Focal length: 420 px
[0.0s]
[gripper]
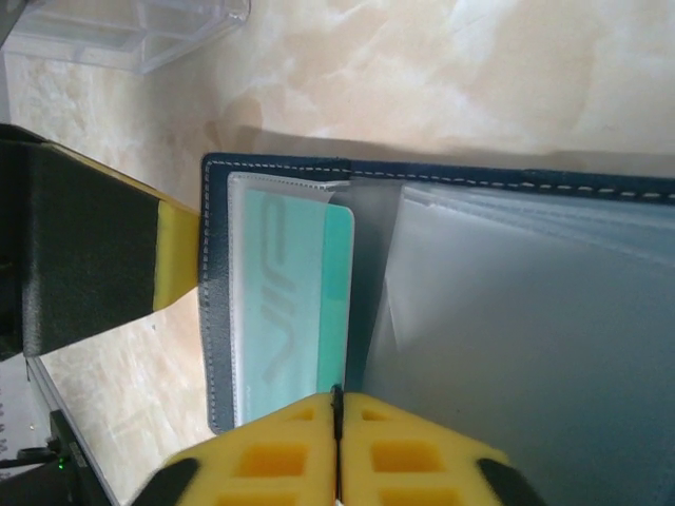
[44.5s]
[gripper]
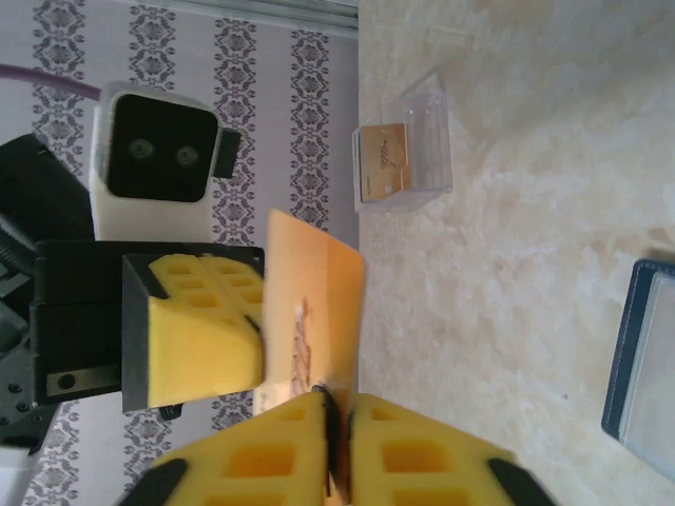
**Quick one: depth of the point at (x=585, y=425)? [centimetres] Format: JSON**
{"answer_cm": 25.8}

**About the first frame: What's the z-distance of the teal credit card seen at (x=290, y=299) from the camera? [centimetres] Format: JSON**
{"answer_cm": 11.4}

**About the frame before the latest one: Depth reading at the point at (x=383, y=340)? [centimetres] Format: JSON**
{"answer_cm": 10.0}

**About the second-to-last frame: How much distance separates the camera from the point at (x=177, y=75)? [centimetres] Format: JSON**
{"answer_cm": 17.7}

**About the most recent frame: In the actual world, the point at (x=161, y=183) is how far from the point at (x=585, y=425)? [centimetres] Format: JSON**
{"answer_cm": 28.0}

